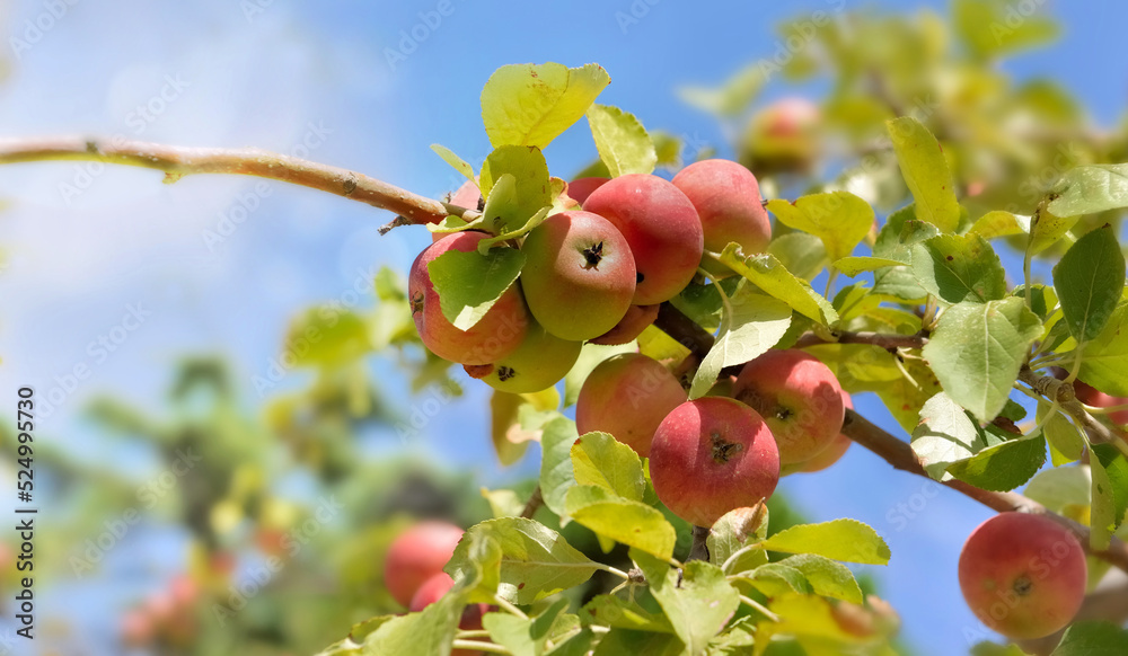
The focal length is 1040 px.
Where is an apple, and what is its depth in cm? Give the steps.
Position in the image: (653, 232)
Edges: (625, 175), (683, 289)
Apparent span = √((683 − 625)² + (289 − 175)²) = 128 px
Real span ≈ 5.0 cm
Depth = focal length × real span / apparent span = 1040 × 5.0 / 128 = 40.6 cm
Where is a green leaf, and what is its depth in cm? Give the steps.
Position in the image: (527, 559)
Edges: (458, 543), (592, 573)
Apparent span = √((592 − 458)² + (573 − 543)²) = 137 px
Real span ≈ 5.0 cm
Depth = focal length × real span / apparent span = 1040 × 5.0 / 137 = 38.0 cm
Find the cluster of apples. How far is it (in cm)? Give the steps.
Position in the image: (595, 271)
Edges: (429, 348), (757, 186)
Apparent span = √((757 − 429)² + (348 − 186)²) = 366 px
Real span ≈ 14.3 cm
Depth = focal length × real span / apparent span = 1040 × 14.3 / 366 = 40.6 cm
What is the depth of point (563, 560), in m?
0.383
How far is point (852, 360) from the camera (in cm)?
47.1
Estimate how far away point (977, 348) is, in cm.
35.4
